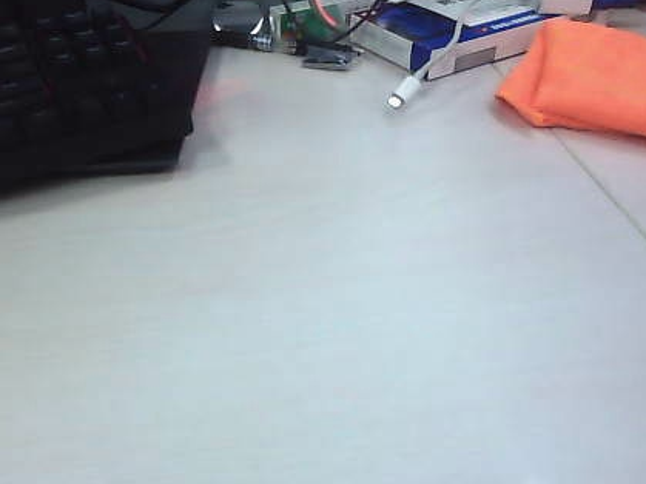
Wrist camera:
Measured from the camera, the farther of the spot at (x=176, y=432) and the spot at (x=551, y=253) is the spot at (x=551, y=253).
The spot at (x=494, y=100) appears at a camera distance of 48.8 centimetres.
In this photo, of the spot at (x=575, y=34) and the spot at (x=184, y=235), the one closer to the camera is the spot at (x=184, y=235).
